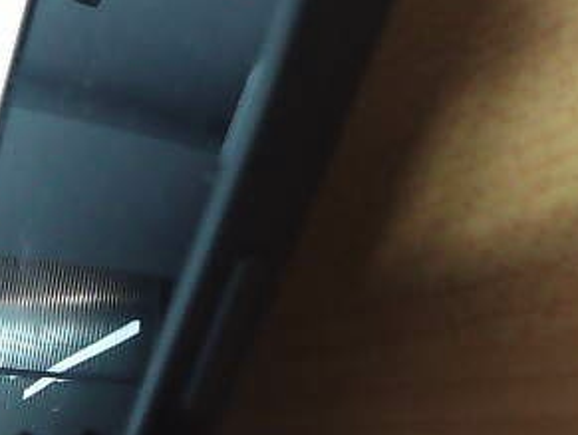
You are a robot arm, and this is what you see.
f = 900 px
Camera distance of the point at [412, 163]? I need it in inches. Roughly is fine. That's 4 in.
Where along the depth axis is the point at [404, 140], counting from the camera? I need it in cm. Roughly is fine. 11 cm or so.
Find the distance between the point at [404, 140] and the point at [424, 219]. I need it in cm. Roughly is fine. I'd say 1 cm.
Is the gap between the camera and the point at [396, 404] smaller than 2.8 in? no
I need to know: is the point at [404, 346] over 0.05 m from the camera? yes
